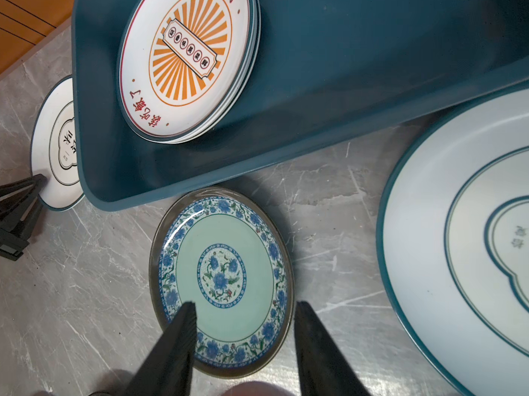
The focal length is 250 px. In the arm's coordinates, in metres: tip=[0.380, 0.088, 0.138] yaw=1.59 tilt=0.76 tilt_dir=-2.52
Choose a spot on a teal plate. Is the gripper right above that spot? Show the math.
Teal plate: pixel (222, 264)
Where the gripper would land: (314, 257)
Gap right in the image ≈ -0.086 m
Gap up in the image ≈ -0.012 m
Image right, in the arm's axes = (cos(yaw), sin(yaw)) = (cos(1.59), sin(1.59)) = (-0.019, 1.000)
Image up, in the arm's axes = (-sin(yaw), cos(yaw)) = (-1.000, -0.019)
Move = gap right × image right + gap up × image up = -0.086 × (-0.019, 1.000) + (-0.012) × (-1.000, -0.019) = (0.014, -0.086) m
Goal = tip + move = (0.380, 0.088) + (0.014, -0.086) = (0.394, 0.002) m
Length of the move = √(0.014² + (-0.086)²) = 0.087 m
Lined up (within 0.02 m)? 0.087 ≥ 0.02, so no
